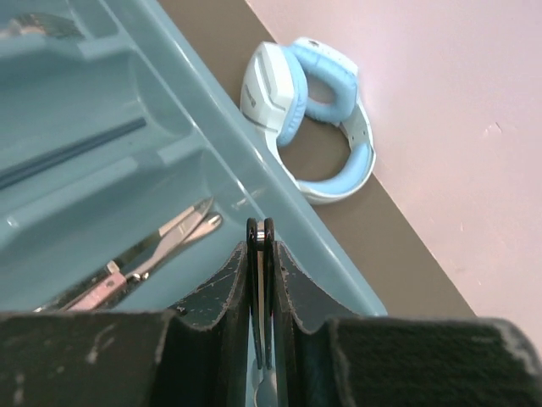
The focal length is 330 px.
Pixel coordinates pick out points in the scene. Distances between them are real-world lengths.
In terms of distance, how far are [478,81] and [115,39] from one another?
15.02 inches

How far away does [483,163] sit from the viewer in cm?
39.9

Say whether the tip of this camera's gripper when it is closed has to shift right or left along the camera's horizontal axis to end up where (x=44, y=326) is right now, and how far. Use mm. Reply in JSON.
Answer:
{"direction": "left", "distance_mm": 19}

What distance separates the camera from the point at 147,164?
10.80 inches

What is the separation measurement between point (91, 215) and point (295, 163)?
25.7 centimetres

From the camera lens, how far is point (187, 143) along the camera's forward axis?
316mm

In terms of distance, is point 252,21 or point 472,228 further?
point 252,21

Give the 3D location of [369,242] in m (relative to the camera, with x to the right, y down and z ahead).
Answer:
(0.136, 0.049, 0.456)

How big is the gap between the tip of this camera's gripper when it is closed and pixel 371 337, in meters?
0.117

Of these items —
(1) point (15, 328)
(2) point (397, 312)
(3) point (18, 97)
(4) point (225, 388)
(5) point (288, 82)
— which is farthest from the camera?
(2) point (397, 312)

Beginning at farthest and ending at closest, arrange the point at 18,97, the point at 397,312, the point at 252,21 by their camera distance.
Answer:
the point at 252,21
the point at 397,312
the point at 18,97

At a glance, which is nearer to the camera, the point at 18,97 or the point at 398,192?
the point at 18,97

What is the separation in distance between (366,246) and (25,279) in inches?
14.77

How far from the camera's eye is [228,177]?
1.086 feet

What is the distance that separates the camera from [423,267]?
1.620ft

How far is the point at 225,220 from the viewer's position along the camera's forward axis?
1.171 ft

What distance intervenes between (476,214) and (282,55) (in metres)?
0.324

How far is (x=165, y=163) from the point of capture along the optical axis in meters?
0.298

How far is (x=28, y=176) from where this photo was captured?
28.6 centimetres

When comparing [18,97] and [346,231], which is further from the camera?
[346,231]

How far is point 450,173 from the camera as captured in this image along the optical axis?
43.2 cm

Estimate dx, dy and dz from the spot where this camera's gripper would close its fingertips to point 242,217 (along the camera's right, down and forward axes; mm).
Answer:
(-26, -9, 197)

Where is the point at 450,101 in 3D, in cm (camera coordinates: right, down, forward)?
(21.3, -12.4, 38.9)

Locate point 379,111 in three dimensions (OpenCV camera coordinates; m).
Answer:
(0.150, -0.130, 0.455)

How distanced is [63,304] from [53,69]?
196 mm

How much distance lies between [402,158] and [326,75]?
162 mm

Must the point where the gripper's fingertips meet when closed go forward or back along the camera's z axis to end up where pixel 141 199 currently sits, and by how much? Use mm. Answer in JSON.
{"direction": "forward", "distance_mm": 151}
